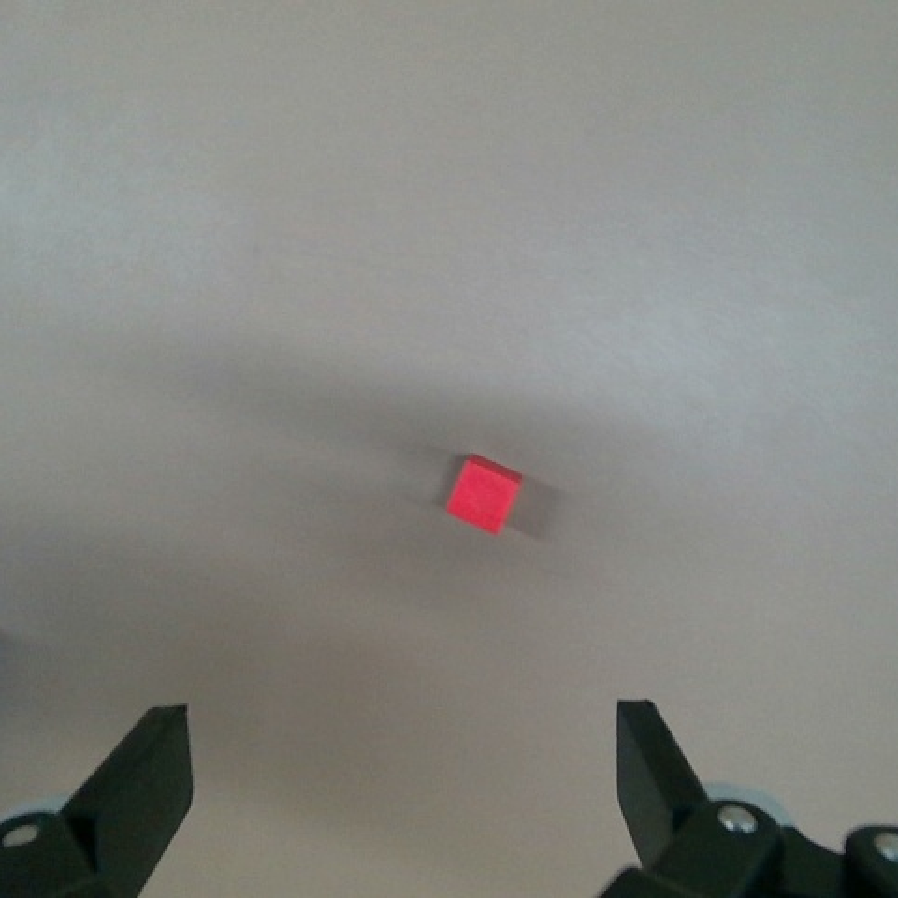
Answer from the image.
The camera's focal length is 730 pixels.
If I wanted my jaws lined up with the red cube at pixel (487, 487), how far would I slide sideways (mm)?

35 millimeters right.

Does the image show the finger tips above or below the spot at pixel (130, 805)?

Above.

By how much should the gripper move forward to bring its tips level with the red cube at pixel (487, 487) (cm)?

28.1 centimeters.

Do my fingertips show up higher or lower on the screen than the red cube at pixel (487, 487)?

Lower.

